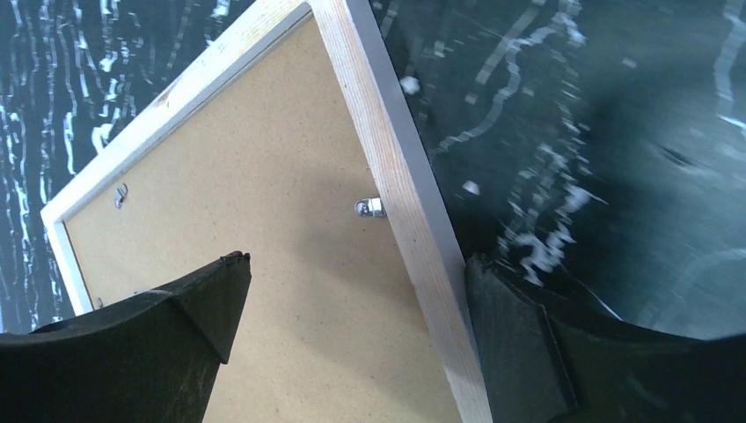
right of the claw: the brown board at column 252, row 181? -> No.
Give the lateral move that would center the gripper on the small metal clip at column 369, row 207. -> Maybe 0.6 centimeters to the right.
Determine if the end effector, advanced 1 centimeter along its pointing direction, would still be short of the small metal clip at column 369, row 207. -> Yes.
